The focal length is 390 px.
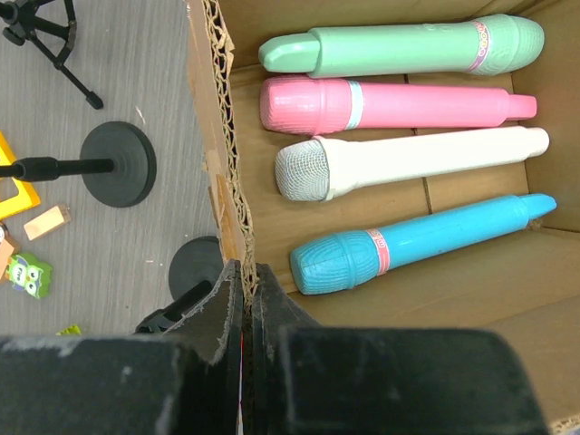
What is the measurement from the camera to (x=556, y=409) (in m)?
0.153

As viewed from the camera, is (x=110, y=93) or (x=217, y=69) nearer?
(x=217, y=69)

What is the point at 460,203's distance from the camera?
1.153 feet

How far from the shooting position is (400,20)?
29.4 cm

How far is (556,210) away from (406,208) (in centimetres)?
13.1

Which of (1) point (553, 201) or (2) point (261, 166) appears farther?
(1) point (553, 201)

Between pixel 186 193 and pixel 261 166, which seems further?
pixel 186 193

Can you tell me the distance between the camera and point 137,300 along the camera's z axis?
1.686 ft

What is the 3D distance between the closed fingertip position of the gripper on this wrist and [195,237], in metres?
0.345

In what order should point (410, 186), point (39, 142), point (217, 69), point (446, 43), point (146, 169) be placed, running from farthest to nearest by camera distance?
1. point (39, 142)
2. point (146, 169)
3. point (410, 186)
4. point (446, 43)
5. point (217, 69)

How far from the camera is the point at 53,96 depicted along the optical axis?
50.0 centimetres

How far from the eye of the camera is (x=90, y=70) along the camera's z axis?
48.0 cm

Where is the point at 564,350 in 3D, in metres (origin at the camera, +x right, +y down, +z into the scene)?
(0.129, 0.063, 0.195)

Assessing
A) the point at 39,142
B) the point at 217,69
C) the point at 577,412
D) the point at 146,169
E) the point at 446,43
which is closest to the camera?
the point at 217,69

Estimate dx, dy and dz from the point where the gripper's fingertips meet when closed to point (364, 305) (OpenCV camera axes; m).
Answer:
(0.068, 0.044, 0.136)

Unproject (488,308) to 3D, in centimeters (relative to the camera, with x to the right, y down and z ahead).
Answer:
(12.7, 5.9, 26.2)

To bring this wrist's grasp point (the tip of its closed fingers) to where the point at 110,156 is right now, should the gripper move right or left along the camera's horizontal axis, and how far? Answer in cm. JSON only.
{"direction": "left", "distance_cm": 21.0}

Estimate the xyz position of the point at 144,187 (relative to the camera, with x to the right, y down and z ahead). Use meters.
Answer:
(-0.180, -0.037, 0.471)

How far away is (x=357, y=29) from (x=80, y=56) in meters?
0.389

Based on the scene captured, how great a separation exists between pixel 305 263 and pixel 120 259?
12.86 inches

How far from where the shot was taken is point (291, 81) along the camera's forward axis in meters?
0.274

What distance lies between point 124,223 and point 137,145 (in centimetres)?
10.8

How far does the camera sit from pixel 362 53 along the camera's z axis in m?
0.266

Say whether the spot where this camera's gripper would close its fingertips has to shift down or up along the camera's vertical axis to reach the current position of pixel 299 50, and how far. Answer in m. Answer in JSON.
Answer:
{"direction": "up", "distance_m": 0.126}

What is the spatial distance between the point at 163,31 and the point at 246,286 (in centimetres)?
43.1

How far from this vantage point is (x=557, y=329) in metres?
0.217

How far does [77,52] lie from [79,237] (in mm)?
246
